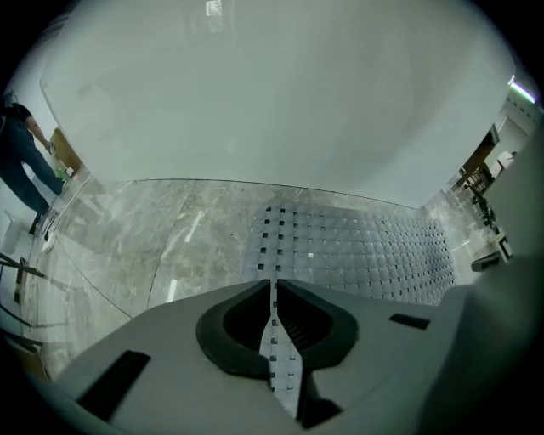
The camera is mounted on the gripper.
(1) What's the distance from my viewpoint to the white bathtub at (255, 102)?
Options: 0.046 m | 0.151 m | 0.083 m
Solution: 0.151 m
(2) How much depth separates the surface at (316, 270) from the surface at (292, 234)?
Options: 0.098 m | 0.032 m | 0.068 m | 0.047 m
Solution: 0.032 m
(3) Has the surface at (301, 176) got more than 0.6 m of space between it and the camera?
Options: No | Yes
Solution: No
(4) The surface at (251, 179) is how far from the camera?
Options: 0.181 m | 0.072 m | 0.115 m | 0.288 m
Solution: 0.288 m
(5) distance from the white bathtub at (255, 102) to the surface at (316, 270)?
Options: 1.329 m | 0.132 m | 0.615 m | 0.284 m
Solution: 0.284 m
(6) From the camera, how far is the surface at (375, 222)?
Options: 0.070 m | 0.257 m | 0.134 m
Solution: 0.257 m
